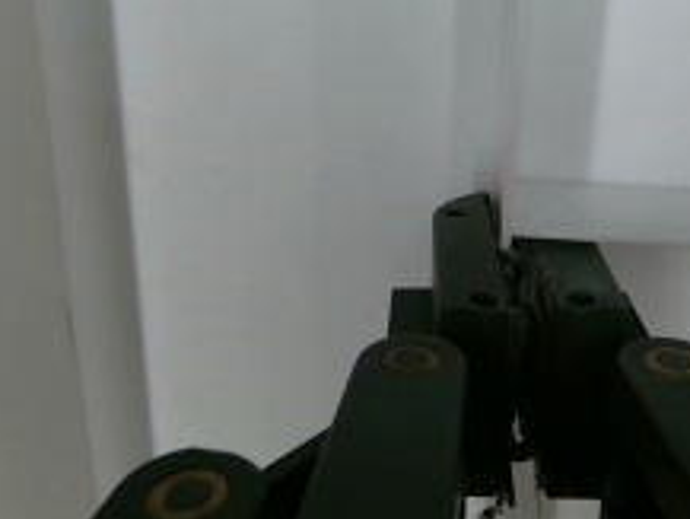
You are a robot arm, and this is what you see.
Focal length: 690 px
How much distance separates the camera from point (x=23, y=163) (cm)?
About 18.1 cm.
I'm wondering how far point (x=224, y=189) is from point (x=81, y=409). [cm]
About 7.8 cm.
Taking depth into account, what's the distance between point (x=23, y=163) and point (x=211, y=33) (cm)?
About 5.8 cm.
